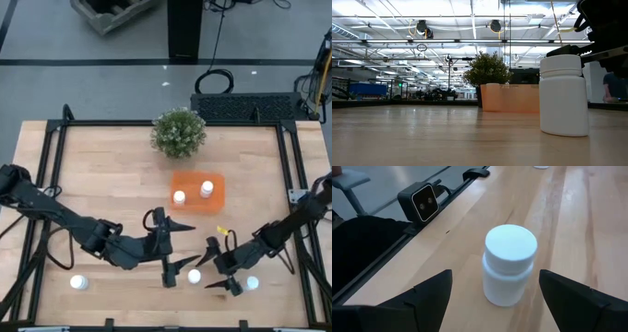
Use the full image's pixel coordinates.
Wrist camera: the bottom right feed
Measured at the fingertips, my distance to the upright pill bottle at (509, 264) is 0.018 m.
